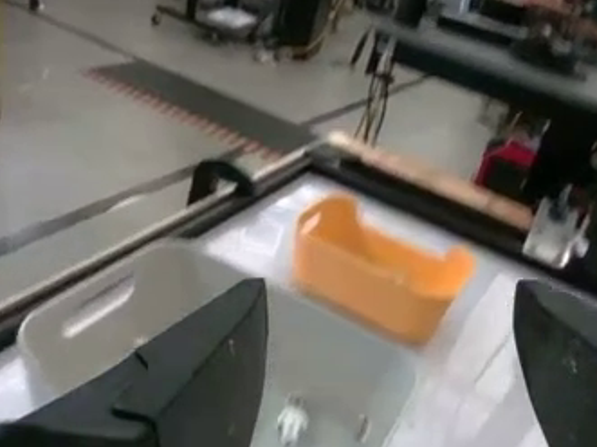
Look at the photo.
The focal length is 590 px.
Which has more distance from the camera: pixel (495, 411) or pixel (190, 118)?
pixel (190, 118)
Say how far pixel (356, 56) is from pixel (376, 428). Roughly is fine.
4.6 m
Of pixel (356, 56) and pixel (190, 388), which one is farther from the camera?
pixel (356, 56)
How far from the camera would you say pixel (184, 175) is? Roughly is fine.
2.5 m
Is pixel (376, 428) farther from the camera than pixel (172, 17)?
no
